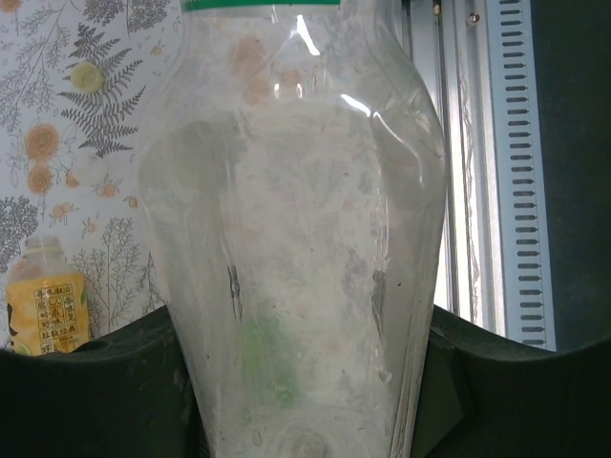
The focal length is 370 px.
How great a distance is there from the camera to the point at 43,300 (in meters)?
0.32

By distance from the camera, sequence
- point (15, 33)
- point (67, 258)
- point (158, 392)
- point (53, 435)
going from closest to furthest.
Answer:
point (53, 435), point (158, 392), point (67, 258), point (15, 33)

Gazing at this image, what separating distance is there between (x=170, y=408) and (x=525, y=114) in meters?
0.39

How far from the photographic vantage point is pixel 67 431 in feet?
0.15

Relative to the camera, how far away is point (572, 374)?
4.3 centimetres

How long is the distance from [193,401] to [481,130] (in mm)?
352

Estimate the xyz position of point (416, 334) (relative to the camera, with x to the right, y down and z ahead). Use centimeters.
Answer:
(2.6, 2.4, 8.5)

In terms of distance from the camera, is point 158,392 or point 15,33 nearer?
point 158,392

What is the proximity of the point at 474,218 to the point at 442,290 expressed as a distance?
73 mm

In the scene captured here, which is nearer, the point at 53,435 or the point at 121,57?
the point at 53,435

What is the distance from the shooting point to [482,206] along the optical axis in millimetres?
342

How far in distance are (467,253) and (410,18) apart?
23.6 cm

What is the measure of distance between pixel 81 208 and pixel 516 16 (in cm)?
47.3

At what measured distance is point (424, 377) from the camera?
82 mm

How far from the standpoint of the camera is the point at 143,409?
6.5cm

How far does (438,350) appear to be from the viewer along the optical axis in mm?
75

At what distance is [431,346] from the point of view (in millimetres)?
78

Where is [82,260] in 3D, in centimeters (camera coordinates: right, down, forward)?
(-22.6, 3.1, 38.2)

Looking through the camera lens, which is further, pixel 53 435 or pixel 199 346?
pixel 199 346

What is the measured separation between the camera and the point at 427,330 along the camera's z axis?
8.5 cm

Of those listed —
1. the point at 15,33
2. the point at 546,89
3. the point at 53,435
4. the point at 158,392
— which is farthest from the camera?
the point at 15,33

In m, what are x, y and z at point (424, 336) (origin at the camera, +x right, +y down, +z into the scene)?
(0.028, 0.024, 0.084)
